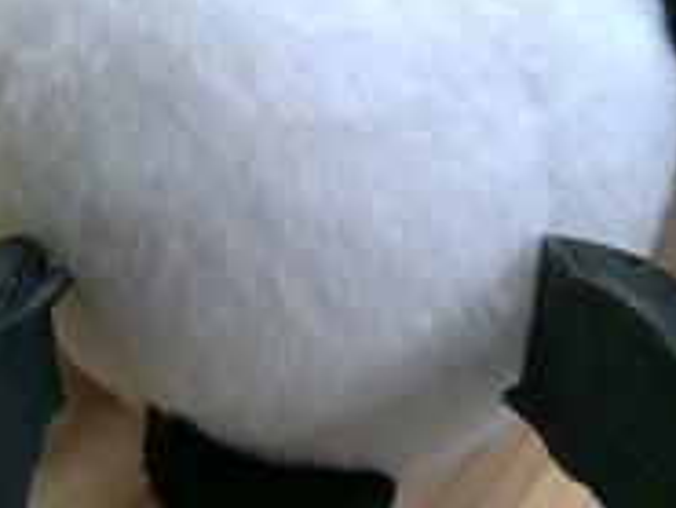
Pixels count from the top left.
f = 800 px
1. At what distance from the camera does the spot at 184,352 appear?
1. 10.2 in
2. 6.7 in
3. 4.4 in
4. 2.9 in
3
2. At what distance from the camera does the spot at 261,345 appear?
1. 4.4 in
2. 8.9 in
1
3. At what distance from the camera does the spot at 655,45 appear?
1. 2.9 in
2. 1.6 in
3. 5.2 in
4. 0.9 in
3
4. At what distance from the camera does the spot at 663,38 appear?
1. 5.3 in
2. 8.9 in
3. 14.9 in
1
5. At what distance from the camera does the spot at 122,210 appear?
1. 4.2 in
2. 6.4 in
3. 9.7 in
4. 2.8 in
1
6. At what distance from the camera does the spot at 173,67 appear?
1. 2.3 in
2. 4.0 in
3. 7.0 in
2
